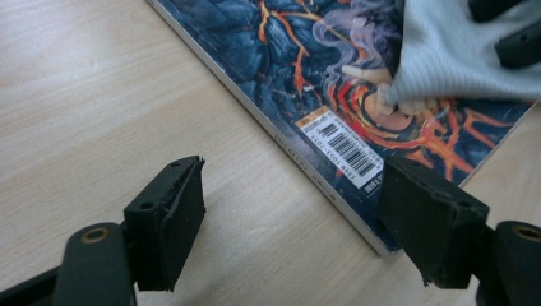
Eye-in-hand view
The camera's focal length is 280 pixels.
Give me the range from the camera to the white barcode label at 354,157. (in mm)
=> ~119 millimeters
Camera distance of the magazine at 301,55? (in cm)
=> ~14.9 centimeters
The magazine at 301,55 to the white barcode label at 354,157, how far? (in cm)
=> ~6.5 centimeters
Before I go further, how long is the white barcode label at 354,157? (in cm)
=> ~3.9 centimeters
